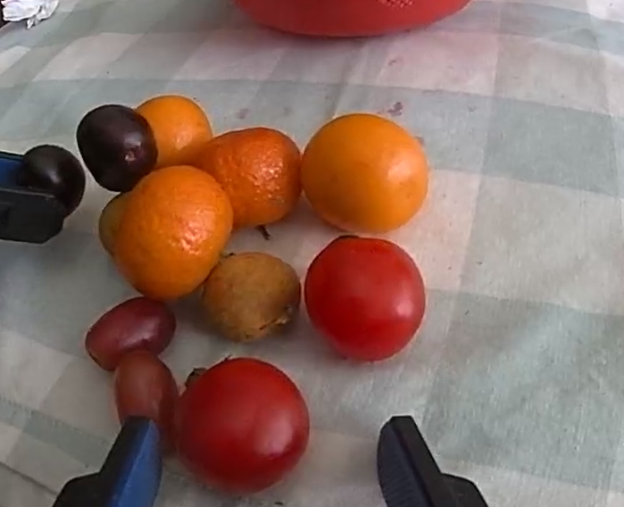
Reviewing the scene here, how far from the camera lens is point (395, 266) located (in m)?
0.137

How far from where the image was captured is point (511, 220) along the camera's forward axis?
0.176 metres

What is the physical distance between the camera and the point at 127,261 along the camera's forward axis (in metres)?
0.144

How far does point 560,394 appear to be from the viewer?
0.130 metres

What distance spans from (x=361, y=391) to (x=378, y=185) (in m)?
0.060

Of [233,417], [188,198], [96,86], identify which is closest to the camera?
[233,417]

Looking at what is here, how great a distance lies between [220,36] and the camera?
29.6cm

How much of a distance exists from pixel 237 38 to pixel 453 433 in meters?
0.245

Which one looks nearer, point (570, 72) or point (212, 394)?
point (212, 394)

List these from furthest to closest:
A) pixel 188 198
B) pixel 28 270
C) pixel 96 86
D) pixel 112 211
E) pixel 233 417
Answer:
1. pixel 96 86
2. pixel 28 270
3. pixel 112 211
4. pixel 188 198
5. pixel 233 417

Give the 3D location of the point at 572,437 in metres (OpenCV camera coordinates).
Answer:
(0.067, 0.045, 0.122)

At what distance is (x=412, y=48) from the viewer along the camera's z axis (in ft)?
0.841

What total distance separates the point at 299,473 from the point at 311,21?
20.1 centimetres

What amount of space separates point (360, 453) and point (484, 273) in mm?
69

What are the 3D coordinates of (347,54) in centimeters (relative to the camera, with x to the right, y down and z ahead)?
(1.9, -9.9, 26.0)

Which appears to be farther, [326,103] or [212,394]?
[326,103]

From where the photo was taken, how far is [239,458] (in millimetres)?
110

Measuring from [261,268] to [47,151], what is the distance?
9.6 cm

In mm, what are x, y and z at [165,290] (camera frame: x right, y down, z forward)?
(-40, 10, 145)

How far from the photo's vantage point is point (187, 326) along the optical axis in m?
0.162

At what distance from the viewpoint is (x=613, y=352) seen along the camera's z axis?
5.36 inches

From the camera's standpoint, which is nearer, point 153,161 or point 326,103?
point 153,161

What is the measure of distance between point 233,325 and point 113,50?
0.797 ft
